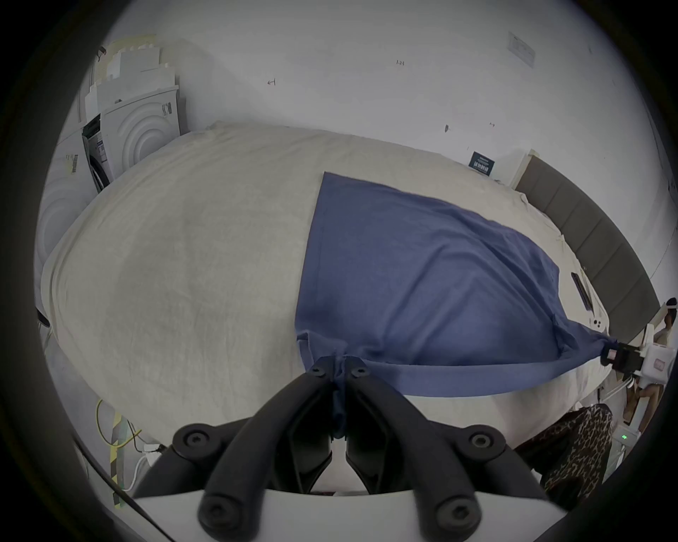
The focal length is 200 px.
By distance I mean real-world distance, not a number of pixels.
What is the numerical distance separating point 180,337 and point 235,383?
0.08 meters

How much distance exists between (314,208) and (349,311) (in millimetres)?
199

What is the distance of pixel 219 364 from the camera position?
0.523 feet

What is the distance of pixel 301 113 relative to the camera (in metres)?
0.85

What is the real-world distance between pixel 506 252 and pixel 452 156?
2.982 ft

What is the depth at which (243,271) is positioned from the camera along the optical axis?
0.23 m

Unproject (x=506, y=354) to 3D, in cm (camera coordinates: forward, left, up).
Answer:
(20.6, -24.1, -12.0)

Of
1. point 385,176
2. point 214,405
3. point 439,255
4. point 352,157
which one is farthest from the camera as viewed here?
point 352,157

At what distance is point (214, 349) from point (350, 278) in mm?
177

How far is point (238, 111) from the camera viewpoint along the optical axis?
2.685 ft

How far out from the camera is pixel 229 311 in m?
0.20

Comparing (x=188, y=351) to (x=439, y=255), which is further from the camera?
(x=439, y=255)

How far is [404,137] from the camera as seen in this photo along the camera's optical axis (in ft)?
2.96

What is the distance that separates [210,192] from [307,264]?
285mm

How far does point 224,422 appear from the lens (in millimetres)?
126

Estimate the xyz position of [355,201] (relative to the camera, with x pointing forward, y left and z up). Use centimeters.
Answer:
(36.5, -2.9, 13.4)

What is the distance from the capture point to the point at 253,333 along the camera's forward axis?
187 millimetres

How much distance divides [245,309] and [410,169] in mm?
632

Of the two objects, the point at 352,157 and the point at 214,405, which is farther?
the point at 352,157

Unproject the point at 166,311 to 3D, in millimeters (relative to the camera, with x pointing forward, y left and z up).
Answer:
(176, 207, -48)

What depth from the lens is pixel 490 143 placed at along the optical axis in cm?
80.7

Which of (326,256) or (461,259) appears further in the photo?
(461,259)

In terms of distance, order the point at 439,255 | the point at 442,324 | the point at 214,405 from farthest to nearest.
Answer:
the point at 439,255
the point at 442,324
the point at 214,405
